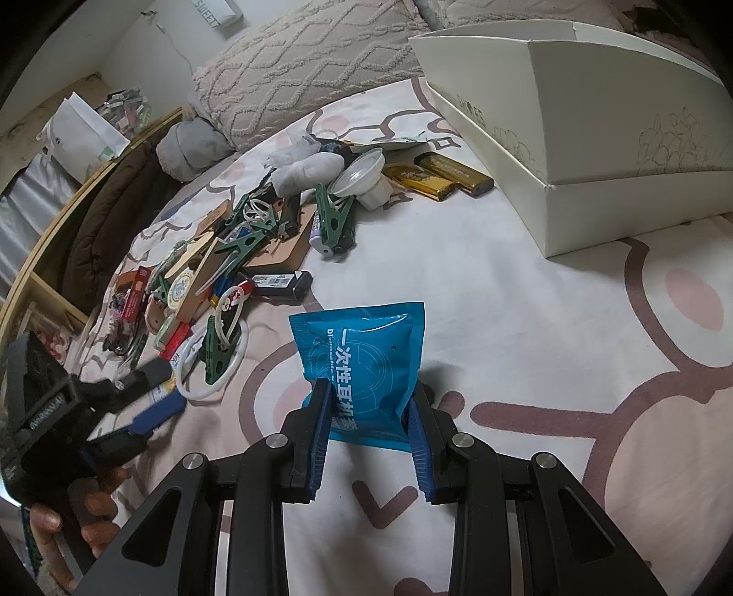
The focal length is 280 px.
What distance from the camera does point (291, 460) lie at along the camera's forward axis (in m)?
0.073

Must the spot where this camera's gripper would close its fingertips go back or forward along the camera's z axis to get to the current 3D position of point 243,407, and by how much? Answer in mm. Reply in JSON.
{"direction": "forward", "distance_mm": 32}

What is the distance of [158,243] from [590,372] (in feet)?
2.324

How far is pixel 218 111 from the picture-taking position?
22.06 inches

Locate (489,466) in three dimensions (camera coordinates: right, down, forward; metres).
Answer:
(0.033, 0.041, 0.064)

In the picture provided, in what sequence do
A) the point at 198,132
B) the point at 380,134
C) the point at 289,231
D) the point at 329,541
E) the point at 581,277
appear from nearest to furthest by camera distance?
the point at 329,541 → the point at 581,277 → the point at 289,231 → the point at 380,134 → the point at 198,132

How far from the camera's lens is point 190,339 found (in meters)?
0.230

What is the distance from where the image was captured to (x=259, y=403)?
0.158 m

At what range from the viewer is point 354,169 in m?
0.209

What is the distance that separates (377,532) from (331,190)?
22.6 cm

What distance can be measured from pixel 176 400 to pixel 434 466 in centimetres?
21.2

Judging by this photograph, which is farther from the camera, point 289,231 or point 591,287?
point 289,231

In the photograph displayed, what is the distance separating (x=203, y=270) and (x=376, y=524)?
0.255 meters

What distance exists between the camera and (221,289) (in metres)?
0.242

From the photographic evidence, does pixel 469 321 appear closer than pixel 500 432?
No

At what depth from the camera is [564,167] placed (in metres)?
0.091

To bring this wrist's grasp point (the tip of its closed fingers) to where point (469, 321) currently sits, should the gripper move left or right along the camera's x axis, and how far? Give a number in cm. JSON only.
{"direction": "right", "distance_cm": 4.7}

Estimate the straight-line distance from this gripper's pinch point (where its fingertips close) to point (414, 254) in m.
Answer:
0.090

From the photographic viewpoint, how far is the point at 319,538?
9.8 centimetres

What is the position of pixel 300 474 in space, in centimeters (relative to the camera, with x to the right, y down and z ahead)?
(-1.9, 4.4, 6.7)

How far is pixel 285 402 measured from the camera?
0.493 ft

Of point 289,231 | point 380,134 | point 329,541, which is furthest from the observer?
point 380,134

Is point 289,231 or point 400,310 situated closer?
point 400,310

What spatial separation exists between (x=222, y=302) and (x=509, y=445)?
0.684 ft

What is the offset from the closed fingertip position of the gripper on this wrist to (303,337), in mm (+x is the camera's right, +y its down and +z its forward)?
(-32, -26, 1)

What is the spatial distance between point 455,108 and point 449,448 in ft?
0.819

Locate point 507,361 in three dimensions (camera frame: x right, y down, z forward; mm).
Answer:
(60, 20, 113)
